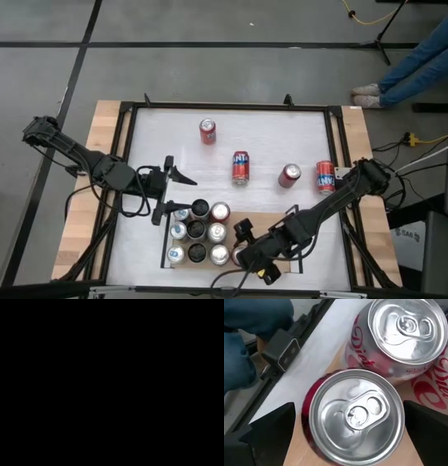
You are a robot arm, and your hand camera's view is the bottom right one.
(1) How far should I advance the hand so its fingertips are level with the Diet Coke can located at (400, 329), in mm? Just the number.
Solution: 20
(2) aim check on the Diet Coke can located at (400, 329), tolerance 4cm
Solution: no
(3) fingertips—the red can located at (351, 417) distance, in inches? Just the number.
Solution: 0.7
